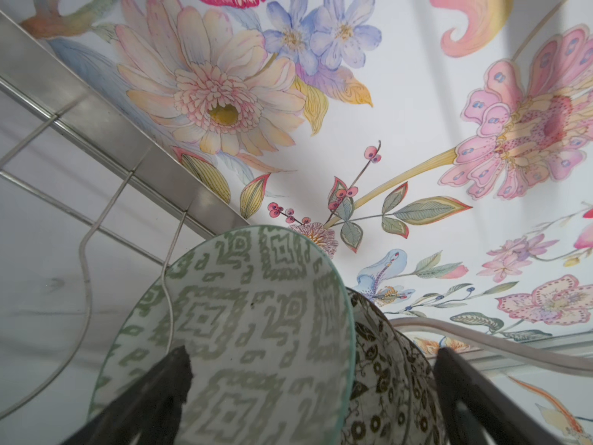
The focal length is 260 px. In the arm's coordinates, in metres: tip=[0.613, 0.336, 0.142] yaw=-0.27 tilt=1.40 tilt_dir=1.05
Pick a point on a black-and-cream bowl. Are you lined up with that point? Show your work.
Black-and-cream bowl: pixel (389, 376)
Where the gripper would land, going straight down: (307, 362)
Error right in the picture: about 0.106 m
Error up in the picture: about 0.020 m (measured in the arm's xy plane; from this camera angle, the point appears below the landing spot)
Picture right, in the arm's axes = (cos(yaw), sin(yaw)) = (cos(-0.27), sin(-0.27)) = (0.964, -0.267)
Picture up, in the arm's axes = (-sin(yaw), cos(yaw)) = (0.267, 0.964)
Move = error right * picture right + error up * picture up = 0.106 * (0.964, -0.267) + 0.020 * (0.267, 0.964) = (0.108, -0.009) m
Target = tip + move = (0.613, 0.336) + (0.108, -0.009) = (0.721, 0.327) m
Length of the move = sqrt(0.108^2 + (-0.009)^2) = 0.108 m
Lined up (within 0.02 m)? 0.108 >= 0.02, so no
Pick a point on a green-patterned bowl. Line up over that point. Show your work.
Green-patterned bowl: pixel (255, 316)
Where the gripper would land, going straight down: (307, 362)
Error right in the picture: about 0.022 m (measured in the arm's xy plane; from this camera angle, the point appears left of the landing spot)
Error up in the picture: about 0.040 m
Picture right, in the arm's axes = (cos(yaw), sin(yaw)) = (cos(-0.27), sin(-0.27)) = (0.964, -0.267)
Picture up, in the arm's axes = (-sin(yaw), cos(yaw)) = (0.267, 0.964)
Move = error right * picture right + error up * picture up = 0.022 * (0.964, -0.267) + 0.040 * (0.267, 0.964) = (0.032, 0.033) m
Target = tip + move = (0.613, 0.336) + (0.032, 0.033) = (0.645, 0.369) m
Length of the move = sqrt(0.032^2 + 0.033^2) = 0.046 m
Lined up to begin with (within 0.02 m)? 0.046 >= 0.02, so no
